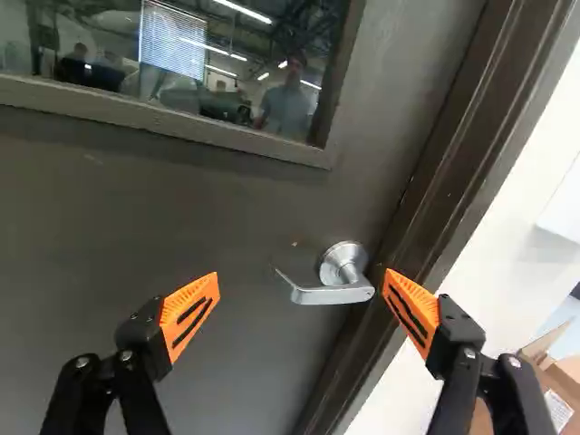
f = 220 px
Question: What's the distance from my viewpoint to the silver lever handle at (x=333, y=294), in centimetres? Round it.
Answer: roughly 28 centimetres

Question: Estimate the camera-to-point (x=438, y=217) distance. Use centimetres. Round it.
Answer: roughly 29 centimetres

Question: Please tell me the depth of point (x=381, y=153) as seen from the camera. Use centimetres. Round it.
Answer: roughly 29 centimetres

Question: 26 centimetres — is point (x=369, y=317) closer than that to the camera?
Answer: no

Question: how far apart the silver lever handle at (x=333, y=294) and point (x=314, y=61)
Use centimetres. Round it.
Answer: roughly 27 centimetres

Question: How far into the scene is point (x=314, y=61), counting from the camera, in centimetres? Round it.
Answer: roughly 23 centimetres

